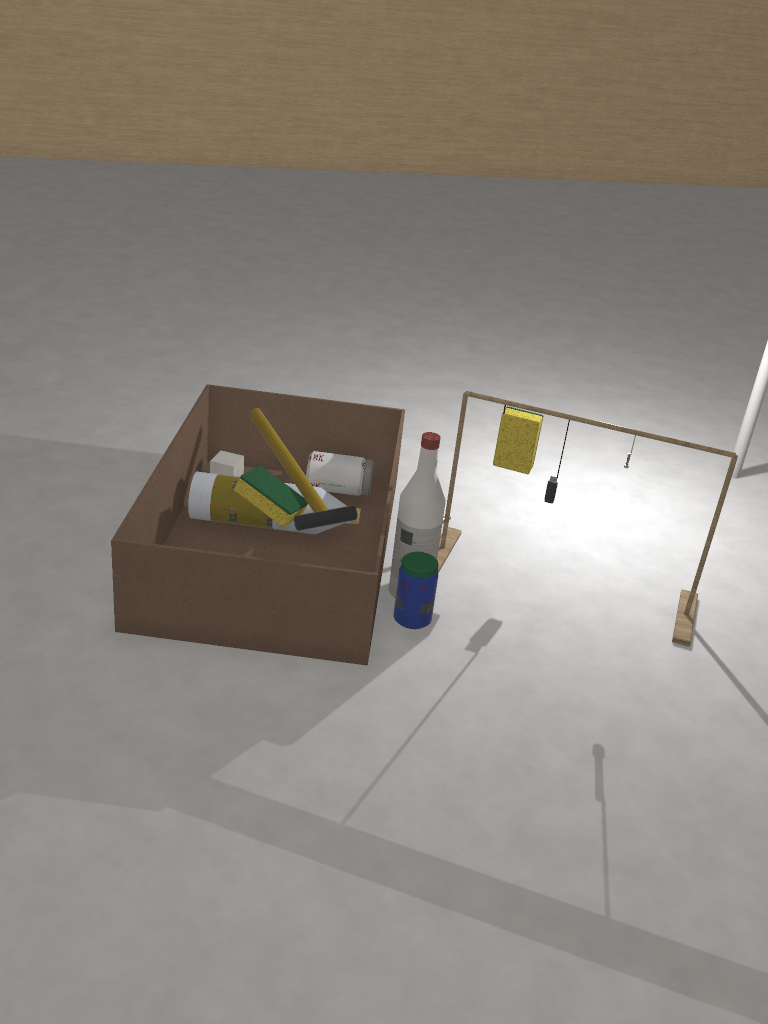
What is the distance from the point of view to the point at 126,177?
410.7 centimetres

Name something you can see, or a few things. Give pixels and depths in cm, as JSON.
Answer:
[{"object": "bottle", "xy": [419, 510], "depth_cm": 163.9}, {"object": "hammer", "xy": [301, 482], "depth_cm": 181.7}]

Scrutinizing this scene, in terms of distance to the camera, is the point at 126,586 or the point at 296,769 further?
the point at 126,586

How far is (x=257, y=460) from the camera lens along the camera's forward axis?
2.088 meters

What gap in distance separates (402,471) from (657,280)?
1864mm

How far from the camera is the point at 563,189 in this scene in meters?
4.740

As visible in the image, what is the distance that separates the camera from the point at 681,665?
1656mm

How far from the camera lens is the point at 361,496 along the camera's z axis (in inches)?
79.86

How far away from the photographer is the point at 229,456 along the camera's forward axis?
201.2 cm

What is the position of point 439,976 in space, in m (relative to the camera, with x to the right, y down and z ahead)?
(0.062, 0.516, 1.122)

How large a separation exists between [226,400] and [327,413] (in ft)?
0.671

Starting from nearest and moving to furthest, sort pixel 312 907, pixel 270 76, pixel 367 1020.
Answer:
1. pixel 367 1020
2. pixel 312 907
3. pixel 270 76

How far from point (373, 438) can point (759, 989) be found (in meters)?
1.214

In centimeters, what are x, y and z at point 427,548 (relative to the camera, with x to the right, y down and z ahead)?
(7.2, 6.1, 167.9)

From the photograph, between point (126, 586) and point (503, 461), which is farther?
point (503, 461)

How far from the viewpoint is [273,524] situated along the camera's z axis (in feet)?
6.071

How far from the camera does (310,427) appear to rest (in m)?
2.040

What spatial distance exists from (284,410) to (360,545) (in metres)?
0.345
